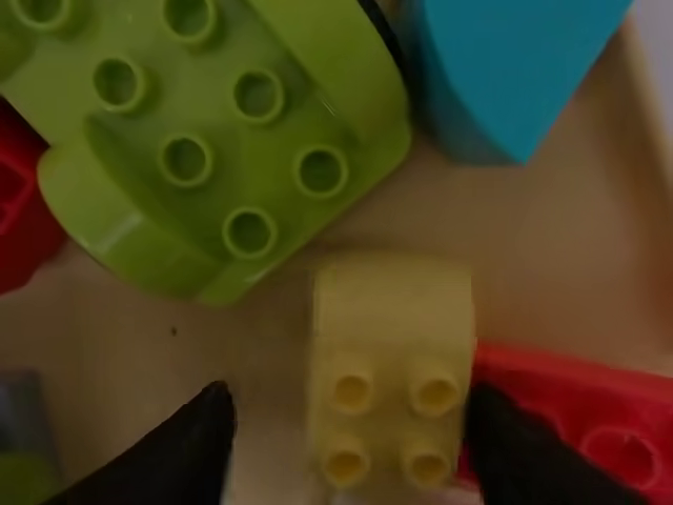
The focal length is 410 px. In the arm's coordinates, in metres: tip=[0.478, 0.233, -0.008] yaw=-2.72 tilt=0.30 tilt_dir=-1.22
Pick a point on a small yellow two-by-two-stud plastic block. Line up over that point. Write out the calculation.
Small yellow two-by-two-stud plastic block: pixel (390, 316)
Spot straight below the gripper: (347, 405)
Gap right in the picture ≈ 0.008 m
Gap up in the picture ≈ 0.025 m
Picture right, in the arm's axes = (cos(yaw), sin(yaw)) = (cos(-2.72), sin(-2.72)) = (-0.912, -0.409)
Picture up, in the arm's axes = (-sin(yaw), cos(yaw)) = (0.409, -0.912)
Move = gap right × picture right + gap up × picture up = 0.008 × (-0.912, -0.409) + 0.025 × (0.409, -0.912) = (0.003, -0.026) m
Goal = tip + move = (0.478, 0.233) + (0.003, -0.026) = (0.481, 0.207) m
Length of the move = √(0.003² + (-0.026)²) = 0.026 m
Already lined up (within 0.02 m)? 0.026 ≥ 0.02, so no
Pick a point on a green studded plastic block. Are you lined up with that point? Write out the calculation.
Green studded plastic block: pixel (215, 136)
Spot straight below the gripper: (347, 405)
Gap right in the picture ≈ -0.023 m
Gap up in the picture ≈ 0.059 m
Picture right, in the arm's axes = (cos(yaw), sin(yaw)) = (cos(-2.72), sin(-2.72)) = (-0.912, -0.409)
Picture up, in the arm's axes = (-sin(yaw), cos(yaw)) = (0.409, -0.912)
Move = gap right × picture right + gap up × picture up = -0.023 × (-0.912, -0.409) + 0.059 × (0.409, -0.912) = (0.045, -0.044) m
Goal = tip + move = (0.478, 0.233) + (0.045, -0.044) = (0.523, 0.189) m
Length of the move = √(0.045² + (-0.044)²) = 0.063 m
Lined up (within 0.02 m)? 0.063 ≥ 0.02, so no
